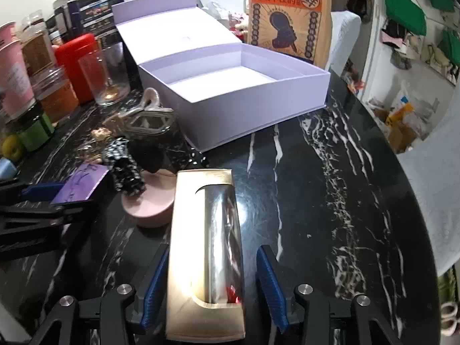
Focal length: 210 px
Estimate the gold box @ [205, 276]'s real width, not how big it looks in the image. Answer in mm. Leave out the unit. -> 37
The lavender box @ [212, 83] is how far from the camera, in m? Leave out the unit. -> 0.324
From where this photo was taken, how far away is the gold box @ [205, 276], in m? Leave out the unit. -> 0.093
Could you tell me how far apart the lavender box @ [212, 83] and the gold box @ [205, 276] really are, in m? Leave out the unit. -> 0.329
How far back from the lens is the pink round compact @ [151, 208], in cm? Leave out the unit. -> 14.7
